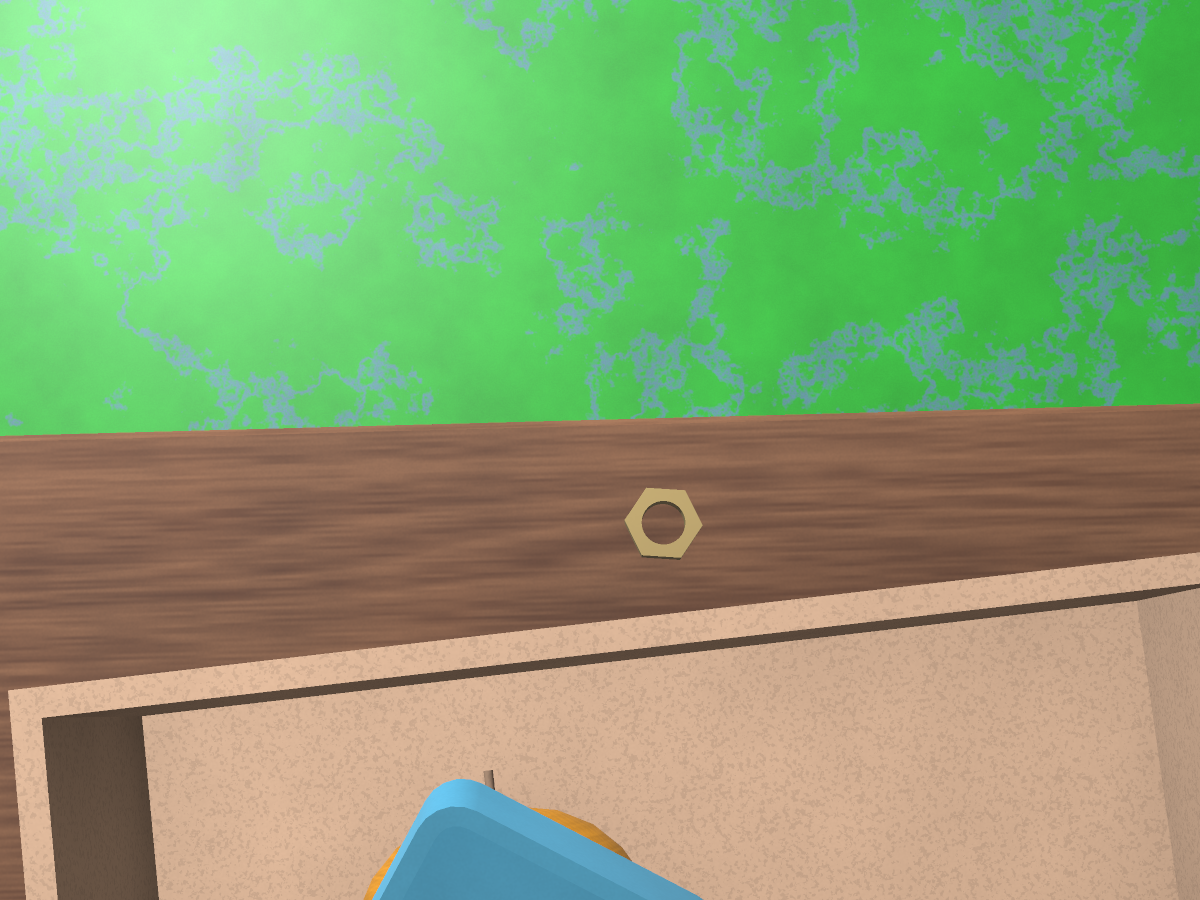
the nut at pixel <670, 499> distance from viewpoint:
66 centimeters.
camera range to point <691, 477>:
67 centimeters.
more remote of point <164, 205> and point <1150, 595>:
Point <164, 205>.
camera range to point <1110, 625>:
66 centimeters.
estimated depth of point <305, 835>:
66 centimeters.
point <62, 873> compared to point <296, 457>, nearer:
Point <62, 873>.
